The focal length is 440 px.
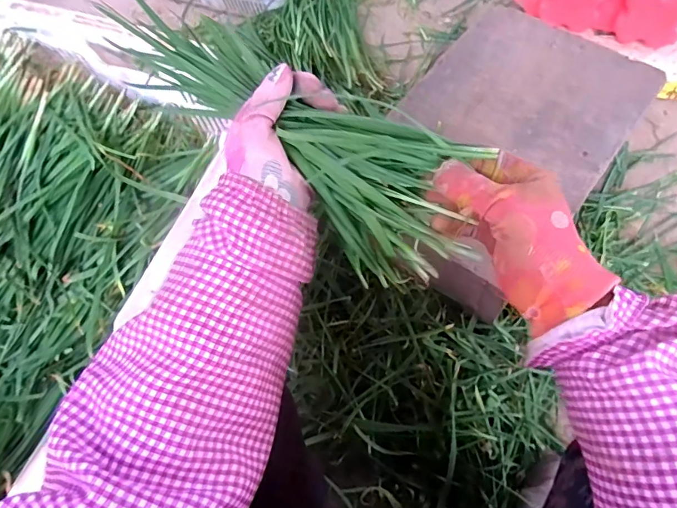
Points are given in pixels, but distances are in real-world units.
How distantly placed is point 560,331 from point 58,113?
61.9 cm

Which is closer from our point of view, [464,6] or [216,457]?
[216,457]

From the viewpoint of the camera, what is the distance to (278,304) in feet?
1.045

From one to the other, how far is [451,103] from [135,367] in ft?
1.733

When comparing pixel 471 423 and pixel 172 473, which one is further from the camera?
pixel 471 423

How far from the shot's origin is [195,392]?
0.935ft

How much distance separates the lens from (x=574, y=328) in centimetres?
24.9

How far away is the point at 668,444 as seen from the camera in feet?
0.734

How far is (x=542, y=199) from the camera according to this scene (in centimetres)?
27.1

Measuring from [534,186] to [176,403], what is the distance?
0.263 metres

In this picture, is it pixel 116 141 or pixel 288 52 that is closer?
pixel 116 141

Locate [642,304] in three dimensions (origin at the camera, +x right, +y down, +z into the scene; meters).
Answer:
(0.179, 0.030, 0.248)

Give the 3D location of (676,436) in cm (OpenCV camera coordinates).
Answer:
(17.7, 9.5, 22.2)

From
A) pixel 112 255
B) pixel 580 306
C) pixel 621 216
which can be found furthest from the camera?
pixel 621 216

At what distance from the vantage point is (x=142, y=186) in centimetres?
58.6

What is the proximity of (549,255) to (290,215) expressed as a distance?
0.173 meters

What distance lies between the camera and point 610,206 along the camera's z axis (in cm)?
74.6

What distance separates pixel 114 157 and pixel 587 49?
684 millimetres

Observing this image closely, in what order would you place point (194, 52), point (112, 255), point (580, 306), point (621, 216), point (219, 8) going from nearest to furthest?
point (580, 306) → point (194, 52) → point (112, 255) → point (621, 216) → point (219, 8)

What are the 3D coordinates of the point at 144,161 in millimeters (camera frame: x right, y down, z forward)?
(-255, -123, 596)

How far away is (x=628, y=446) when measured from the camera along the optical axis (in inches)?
9.36

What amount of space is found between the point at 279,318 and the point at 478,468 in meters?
0.443

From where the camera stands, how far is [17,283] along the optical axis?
0.531m
